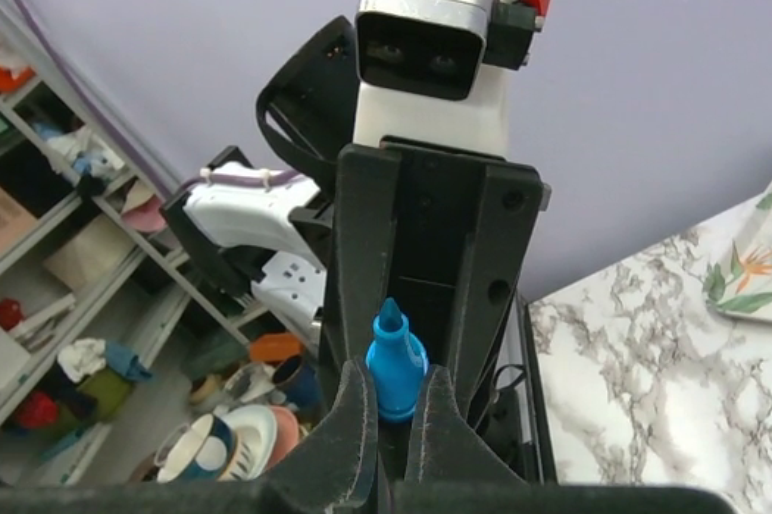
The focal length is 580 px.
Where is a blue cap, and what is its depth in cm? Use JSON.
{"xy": [399, 364], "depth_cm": 13.2}
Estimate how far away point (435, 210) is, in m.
0.216
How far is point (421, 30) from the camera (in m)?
0.177
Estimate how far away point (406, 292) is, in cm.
23.1
